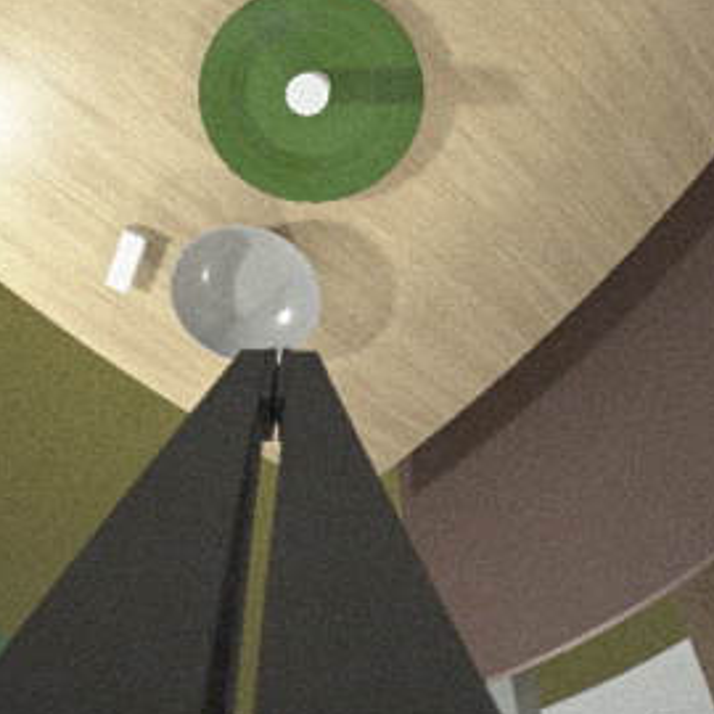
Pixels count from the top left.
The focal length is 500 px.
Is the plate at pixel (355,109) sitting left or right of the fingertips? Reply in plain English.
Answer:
Easy: right.
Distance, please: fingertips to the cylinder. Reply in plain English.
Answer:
It measures 30.1 cm.
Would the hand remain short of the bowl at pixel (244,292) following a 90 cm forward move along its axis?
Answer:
no
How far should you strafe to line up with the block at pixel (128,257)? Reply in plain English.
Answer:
Best guess: 20.4 cm left.
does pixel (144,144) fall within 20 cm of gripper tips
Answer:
no
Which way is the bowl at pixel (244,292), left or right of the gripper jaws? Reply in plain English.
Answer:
left
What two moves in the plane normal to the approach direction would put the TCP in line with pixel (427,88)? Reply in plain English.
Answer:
About 10.4 cm right and 2.7 cm up.
